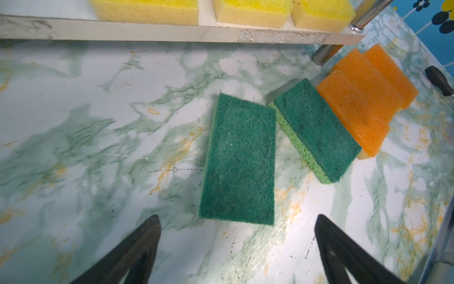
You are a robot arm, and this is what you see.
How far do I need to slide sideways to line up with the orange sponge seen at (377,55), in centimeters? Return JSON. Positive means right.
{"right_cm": 25.9}

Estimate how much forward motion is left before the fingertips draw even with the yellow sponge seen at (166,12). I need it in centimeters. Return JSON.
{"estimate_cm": 8.0}

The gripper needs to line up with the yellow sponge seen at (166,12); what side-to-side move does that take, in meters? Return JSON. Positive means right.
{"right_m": -0.050}

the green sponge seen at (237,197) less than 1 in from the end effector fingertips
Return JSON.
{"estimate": false}

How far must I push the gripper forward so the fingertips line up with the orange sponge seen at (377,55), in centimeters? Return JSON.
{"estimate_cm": 25.1}

